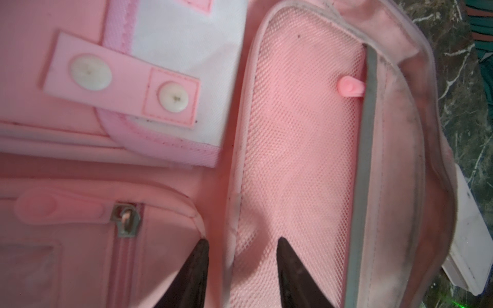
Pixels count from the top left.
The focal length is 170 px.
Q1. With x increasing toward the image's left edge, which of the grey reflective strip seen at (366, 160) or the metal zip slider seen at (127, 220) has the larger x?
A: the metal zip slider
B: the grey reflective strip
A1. A

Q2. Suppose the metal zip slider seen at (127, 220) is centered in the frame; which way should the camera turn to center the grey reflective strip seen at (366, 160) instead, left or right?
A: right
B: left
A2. A

